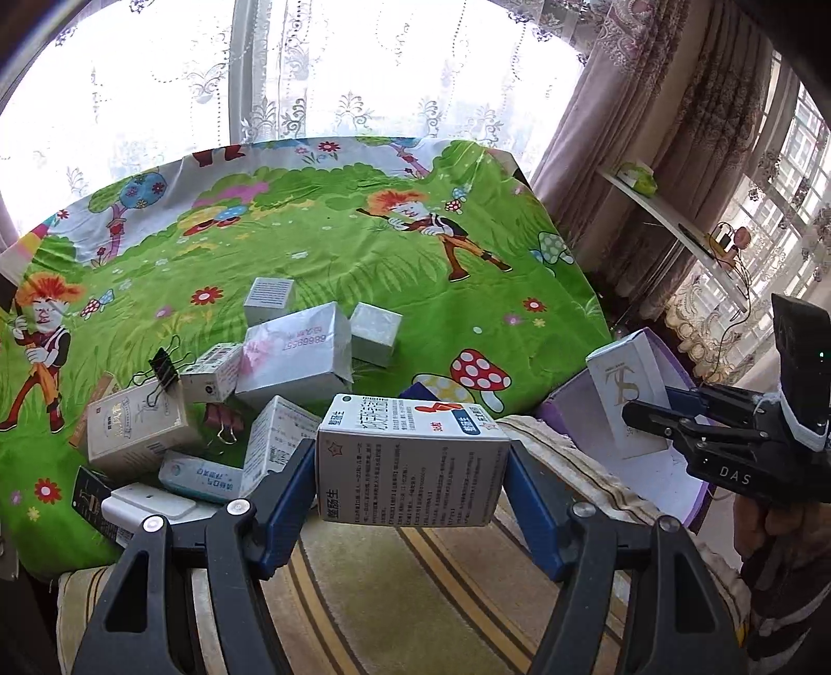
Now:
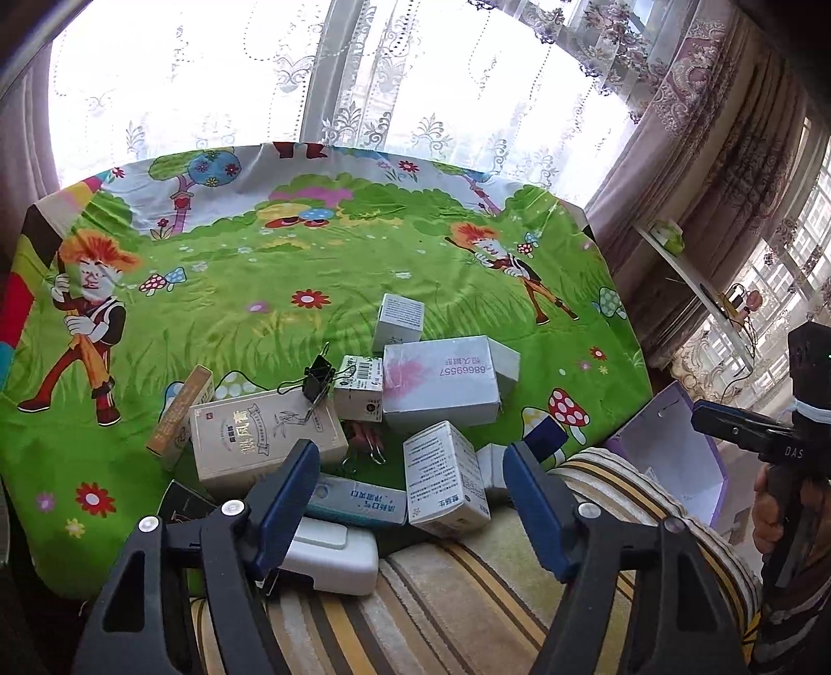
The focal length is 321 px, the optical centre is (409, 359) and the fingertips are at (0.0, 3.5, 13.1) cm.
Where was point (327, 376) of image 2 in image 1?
[162, 365]
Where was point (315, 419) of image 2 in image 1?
[165, 404]
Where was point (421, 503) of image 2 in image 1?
[246, 480]
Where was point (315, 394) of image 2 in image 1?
[161, 382]
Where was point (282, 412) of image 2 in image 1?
[143, 401]
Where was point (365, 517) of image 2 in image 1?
[205, 493]
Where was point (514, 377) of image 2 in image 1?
[388, 342]
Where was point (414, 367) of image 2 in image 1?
[265, 346]
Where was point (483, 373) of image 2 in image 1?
[323, 342]
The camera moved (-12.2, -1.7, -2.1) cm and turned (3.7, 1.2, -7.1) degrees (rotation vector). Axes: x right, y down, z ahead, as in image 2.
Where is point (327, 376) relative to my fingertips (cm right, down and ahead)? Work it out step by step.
Same point in image 1: (162, 365)
Lens distortion: too large to triangulate
Depth by eye ≈ 19.4 cm
Right of the camera ≈ -5.1 cm
Down from the camera ≈ 1.1 cm
Offset = (right, down, depth) − fingertips = (-5.1, 1.1, 19.4) − (0.0, 3.5, 13.1) = (-5.1, -2.4, 6.3) cm
Would closing now pinch that exact spot? no
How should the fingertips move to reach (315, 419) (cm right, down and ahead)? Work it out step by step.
Same point in image 1: (165, 404)
Lens distortion: too large to triangulate
Depth by eye ≈ 19.3 cm
Right of the camera ≈ -6.0 cm
Down from the camera ≈ 3.8 cm
Offset = (right, down, depth) − fingertips = (-6.0, 3.8, 19.3) − (0.0, 3.5, 13.1) = (-6.0, 0.3, 6.2) cm
Would closing now pinch that exact spot? no
